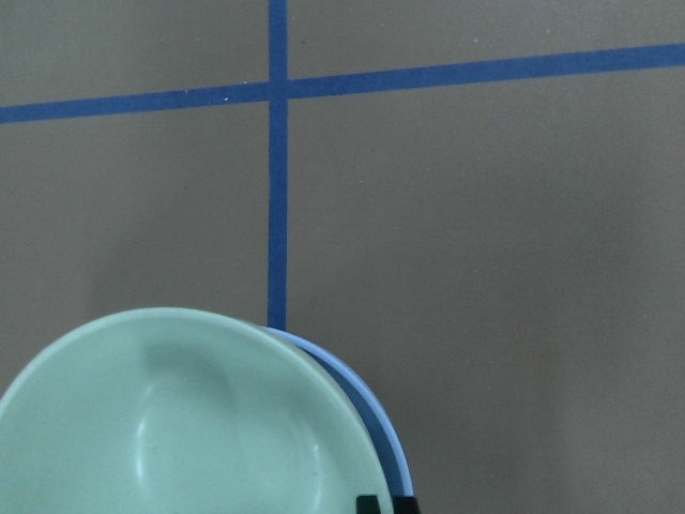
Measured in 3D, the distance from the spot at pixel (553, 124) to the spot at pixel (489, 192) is 42mm.
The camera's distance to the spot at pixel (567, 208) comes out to 225mm.
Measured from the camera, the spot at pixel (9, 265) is 285mm away.
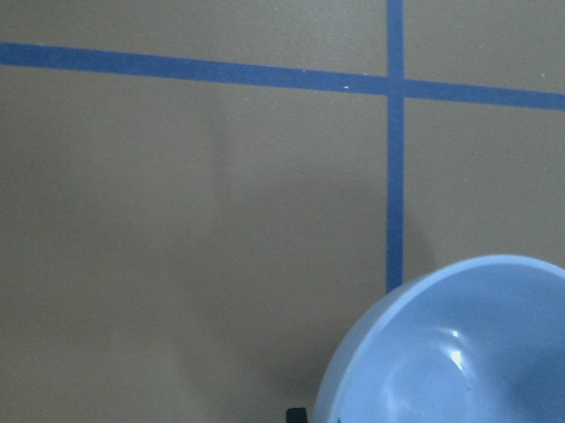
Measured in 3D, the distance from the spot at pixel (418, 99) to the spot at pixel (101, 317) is 194mm.
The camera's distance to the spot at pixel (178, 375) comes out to 190mm.
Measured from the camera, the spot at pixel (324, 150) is 210mm away.
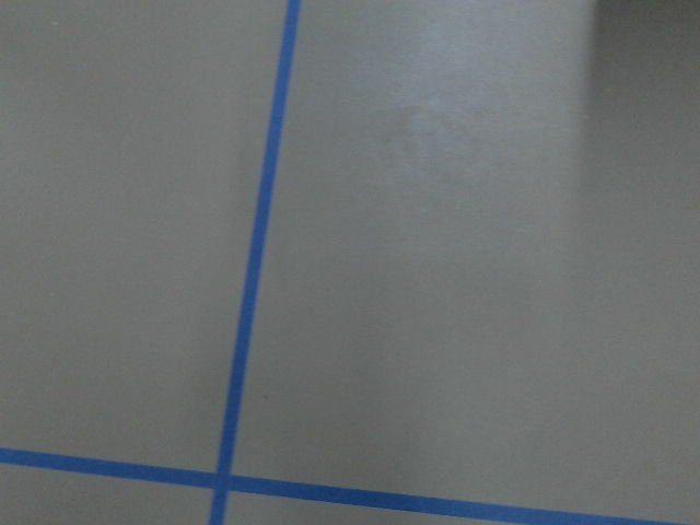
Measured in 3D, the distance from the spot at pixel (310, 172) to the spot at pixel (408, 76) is 98mm.
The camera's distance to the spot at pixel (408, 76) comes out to 358mm.
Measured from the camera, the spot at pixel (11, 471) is 342mm away.
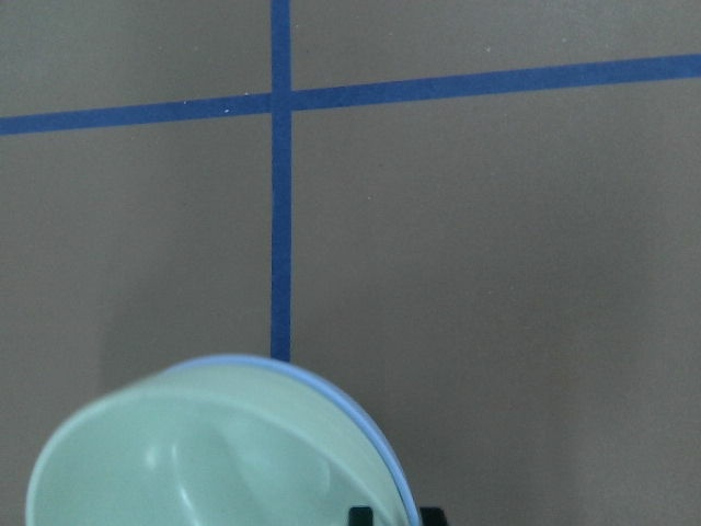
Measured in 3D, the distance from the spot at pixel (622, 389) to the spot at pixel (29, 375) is 293mm.
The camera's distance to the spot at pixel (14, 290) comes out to 274mm.
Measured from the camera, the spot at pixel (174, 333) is 255mm away.
